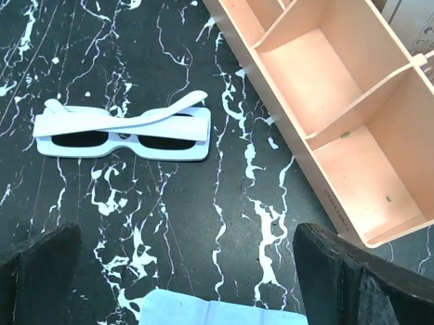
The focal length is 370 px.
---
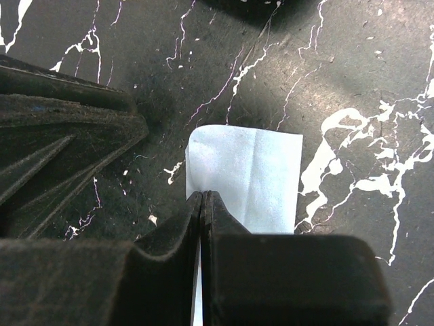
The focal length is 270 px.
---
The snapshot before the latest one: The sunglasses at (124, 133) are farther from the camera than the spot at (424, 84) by 78 mm.
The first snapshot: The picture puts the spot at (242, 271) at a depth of 271 mm.
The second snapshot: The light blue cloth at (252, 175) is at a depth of 150 mm.
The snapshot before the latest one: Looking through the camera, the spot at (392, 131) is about 258 mm away.
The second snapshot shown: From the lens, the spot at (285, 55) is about 137 mm away.
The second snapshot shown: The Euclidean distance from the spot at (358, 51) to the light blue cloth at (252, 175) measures 82 mm.
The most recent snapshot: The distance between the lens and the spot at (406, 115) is 132 mm.
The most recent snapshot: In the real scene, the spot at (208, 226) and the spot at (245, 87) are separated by 84 mm, point to point.
